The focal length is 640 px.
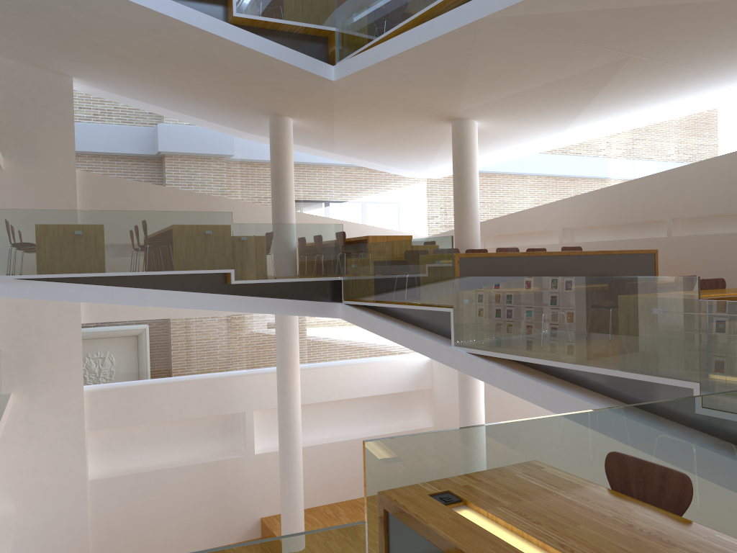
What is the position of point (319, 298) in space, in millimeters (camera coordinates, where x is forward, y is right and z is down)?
(9365, -713, 322)

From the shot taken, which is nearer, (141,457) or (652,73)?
(652,73)

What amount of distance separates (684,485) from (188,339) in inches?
459

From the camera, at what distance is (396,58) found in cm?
790

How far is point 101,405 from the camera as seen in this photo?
1195cm

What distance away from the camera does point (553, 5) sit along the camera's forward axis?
6.01 meters

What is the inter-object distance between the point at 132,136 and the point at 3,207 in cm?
266

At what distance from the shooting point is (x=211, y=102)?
1156cm

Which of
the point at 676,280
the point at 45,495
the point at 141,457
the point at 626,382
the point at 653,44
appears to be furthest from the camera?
the point at 141,457

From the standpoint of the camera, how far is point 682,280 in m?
4.68

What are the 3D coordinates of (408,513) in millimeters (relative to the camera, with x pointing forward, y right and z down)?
(2192, 137, 812)

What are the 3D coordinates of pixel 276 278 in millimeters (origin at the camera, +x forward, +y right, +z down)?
(8793, -1264, 25)

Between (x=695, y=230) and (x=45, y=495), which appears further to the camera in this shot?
(x=45, y=495)

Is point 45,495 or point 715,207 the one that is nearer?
point 715,207

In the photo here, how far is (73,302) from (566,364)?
9308 mm

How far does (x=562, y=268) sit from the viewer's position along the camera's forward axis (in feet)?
25.3

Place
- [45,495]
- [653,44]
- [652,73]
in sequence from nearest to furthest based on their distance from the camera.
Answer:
1. [653,44]
2. [652,73]
3. [45,495]

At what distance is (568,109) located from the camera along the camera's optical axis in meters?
9.45

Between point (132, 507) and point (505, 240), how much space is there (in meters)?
8.92

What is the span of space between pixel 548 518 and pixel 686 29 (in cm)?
607

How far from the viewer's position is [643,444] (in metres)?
3.00

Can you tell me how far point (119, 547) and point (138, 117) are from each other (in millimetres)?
8248

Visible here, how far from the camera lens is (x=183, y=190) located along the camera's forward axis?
12.6 m
